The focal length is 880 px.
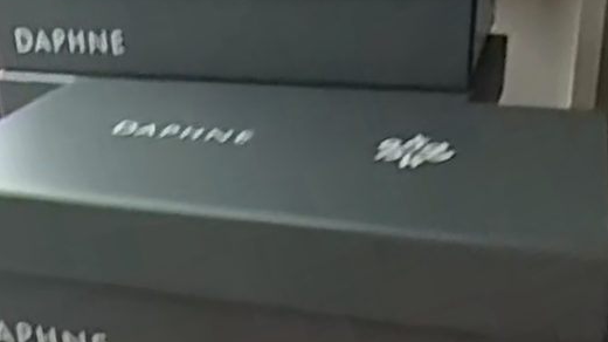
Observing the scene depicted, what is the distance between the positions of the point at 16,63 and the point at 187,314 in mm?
255

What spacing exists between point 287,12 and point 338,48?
36 millimetres

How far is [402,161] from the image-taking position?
1.273 ft

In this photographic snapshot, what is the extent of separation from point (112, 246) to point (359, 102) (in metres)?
0.16

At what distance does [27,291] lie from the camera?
1.280ft

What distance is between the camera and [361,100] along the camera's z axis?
0.46 meters

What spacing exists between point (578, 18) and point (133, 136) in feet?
1.74

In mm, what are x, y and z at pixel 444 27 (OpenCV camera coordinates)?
(74, -75, 474)

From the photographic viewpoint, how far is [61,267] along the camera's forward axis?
0.38m

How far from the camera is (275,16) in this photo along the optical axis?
51.2cm

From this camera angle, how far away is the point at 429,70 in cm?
48.4

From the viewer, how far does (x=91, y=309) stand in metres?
0.39

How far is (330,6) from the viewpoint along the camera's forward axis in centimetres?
49.9

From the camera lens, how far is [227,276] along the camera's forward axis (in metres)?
0.36

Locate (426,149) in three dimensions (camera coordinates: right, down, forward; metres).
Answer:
(0.054, -0.009, 0.394)

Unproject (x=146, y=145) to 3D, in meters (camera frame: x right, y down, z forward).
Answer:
(-0.075, -0.012, 0.418)

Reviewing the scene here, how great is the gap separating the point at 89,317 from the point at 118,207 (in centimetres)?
6.0
